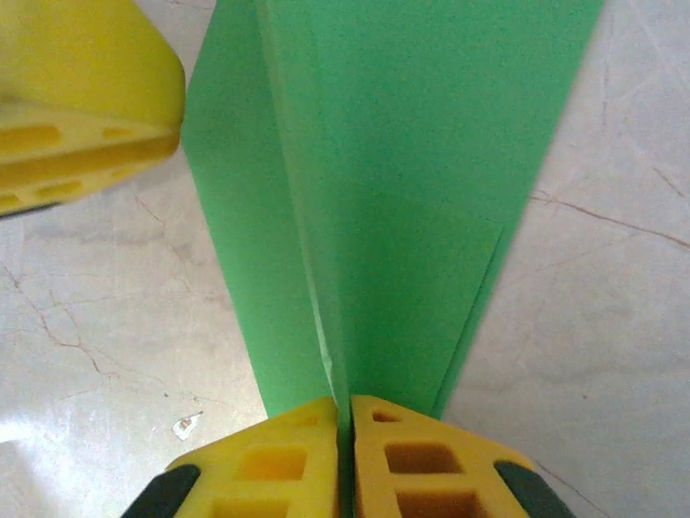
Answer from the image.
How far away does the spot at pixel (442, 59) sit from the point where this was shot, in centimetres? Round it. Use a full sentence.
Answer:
The distance between the lens and the spot at pixel (442, 59) is 9 centimetres.
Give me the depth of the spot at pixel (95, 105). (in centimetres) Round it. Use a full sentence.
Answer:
The camera is separated from the spot at pixel (95, 105) by 6 centimetres.
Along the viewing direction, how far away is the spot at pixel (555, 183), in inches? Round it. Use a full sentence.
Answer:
From the lens, the spot at pixel (555, 183) is about 3 inches away.
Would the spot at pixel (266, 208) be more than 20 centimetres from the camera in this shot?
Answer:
no
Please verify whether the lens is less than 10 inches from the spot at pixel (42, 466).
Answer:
yes
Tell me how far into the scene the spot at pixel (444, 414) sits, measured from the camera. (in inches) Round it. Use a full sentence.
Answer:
From where the picture was taken, the spot at pixel (444, 414) is about 3 inches away.
